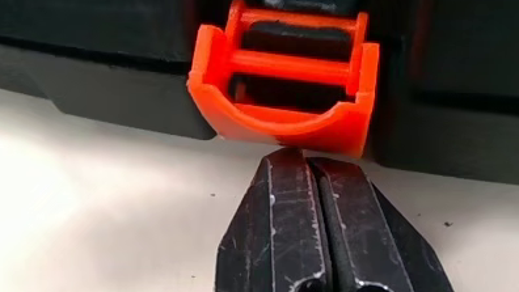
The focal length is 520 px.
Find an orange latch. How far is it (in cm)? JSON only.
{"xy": [239, 117], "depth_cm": 7.8}
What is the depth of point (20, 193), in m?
0.12
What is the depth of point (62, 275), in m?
0.11
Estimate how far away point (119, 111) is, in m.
0.12
